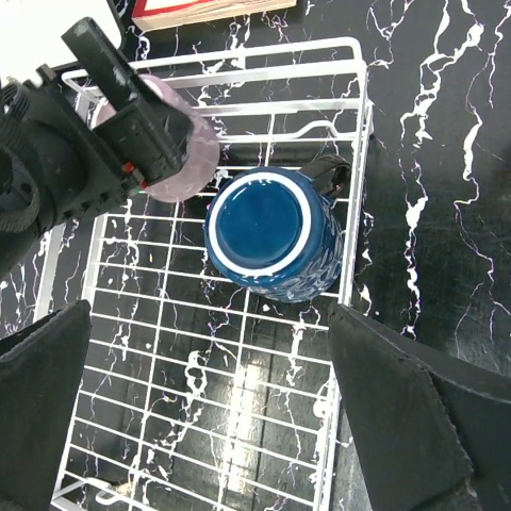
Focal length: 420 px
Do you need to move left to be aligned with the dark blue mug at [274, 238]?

Nope.

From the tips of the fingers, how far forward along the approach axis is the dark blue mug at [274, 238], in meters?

The dark blue mug at [274, 238]: 0.100 m.

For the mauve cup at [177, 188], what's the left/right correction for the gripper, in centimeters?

I'd say 2.7 cm to the left.

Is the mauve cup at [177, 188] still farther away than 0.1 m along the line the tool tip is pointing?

Yep.

